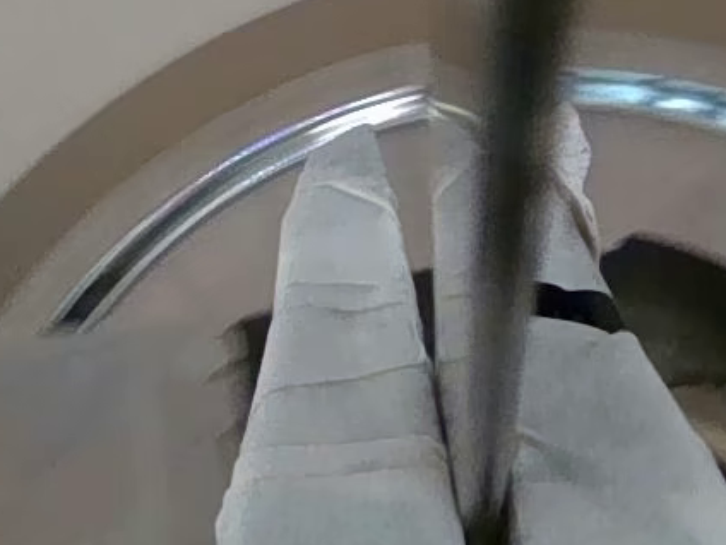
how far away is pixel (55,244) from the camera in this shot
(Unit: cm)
That's 26.1 cm.
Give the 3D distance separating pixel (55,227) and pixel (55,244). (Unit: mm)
6 mm or so.
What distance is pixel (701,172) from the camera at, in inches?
Close to 9.6 in.
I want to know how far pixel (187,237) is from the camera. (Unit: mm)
Looks like 255 mm.
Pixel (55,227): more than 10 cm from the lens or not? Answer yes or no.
yes
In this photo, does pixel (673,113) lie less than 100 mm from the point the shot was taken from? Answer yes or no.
no
